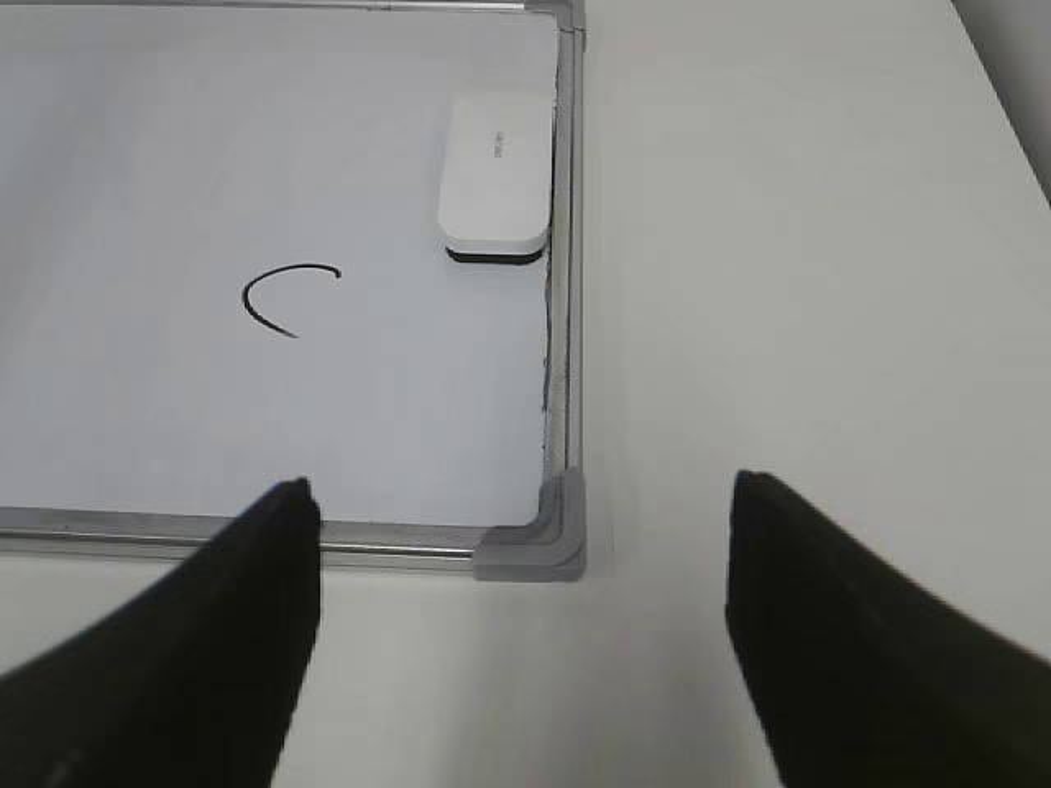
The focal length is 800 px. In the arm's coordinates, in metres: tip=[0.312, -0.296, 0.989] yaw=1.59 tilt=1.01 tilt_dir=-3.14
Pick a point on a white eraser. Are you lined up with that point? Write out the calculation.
White eraser: at (495, 204)
Where the gripper would land, going straight down: (501, 755)
Gap right in the picture ≈ -0.004 m
Gap up in the picture ≈ 0.276 m
Picture right, in the arm's axes = (cos(yaw), sin(yaw)) = (cos(1.59), sin(1.59)) = (-0.019, 1.000)
Picture up, in the arm's axes = (-sin(yaw), cos(yaw)) = (-1.000, -0.019)
Move = gap right × picture right + gap up × picture up = -0.004 × (-0.019, 1.000) + 0.276 × (-1.000, -0.019) = (-0.276, -0.009) m
Target = tip + move = (0.312, -0.296) + (-0.276, -0.009) = (0.036, -0.305) m
Length of the move = √((-0.276)² + (-0.009)²) = 0.276 m
Lined up (within 0.02 m)? 0.276 ≥ 0.02, so no
